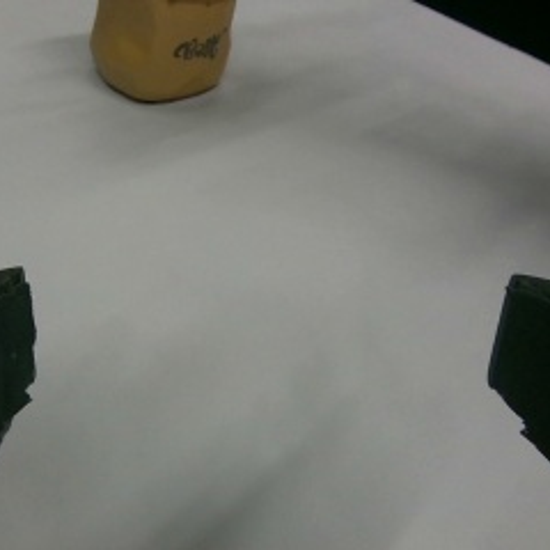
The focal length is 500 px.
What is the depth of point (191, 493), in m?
0.148
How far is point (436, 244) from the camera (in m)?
0.252
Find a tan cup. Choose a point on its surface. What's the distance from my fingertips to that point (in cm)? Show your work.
Where the fingertips would meet: at (260, 303), depth ≈ 11.2 cm
Tan cup: at (159, 40), depth ≈ 26.2 cm
Ahead = object depth − fingertip depth = 26.2 − 11.2 = 15.0 cm
Right of the fingertips ≈ -3.9 cm
Down from the fingertips ≈ -13.1 cm
Total distance = √(ahead² + right² + down²) = √(15.0² + (-3.9)² + (-13.1)²) = 20.3 cm
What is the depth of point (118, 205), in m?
0.228
